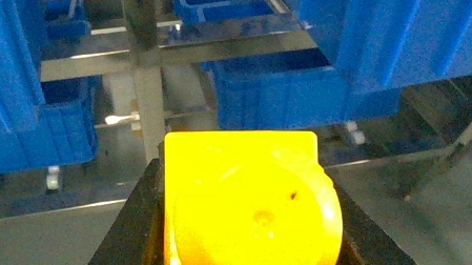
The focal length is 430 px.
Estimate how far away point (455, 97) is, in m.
0.930
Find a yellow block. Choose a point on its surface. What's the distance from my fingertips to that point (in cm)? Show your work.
Where the fingertips would meet: at (232, 175), depth ~ 10.0 cm
Yellow block: at (251, 229), depth ~ 6.8 cm
Forward = object depth - fingertip depth = 6.8 - 10.0 = -3.2 cm
Right of the fingertips ~ 0.0 cm
Down from the fingertips ~ 0.1 cm
Total distance = sqrt(forward**2 + right**2 + down**2) = sqrt((-3.2)**2 + 0.0**2 + 0.1**2) = 3.2 cm
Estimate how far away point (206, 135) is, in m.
0.083
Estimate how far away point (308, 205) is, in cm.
6.6
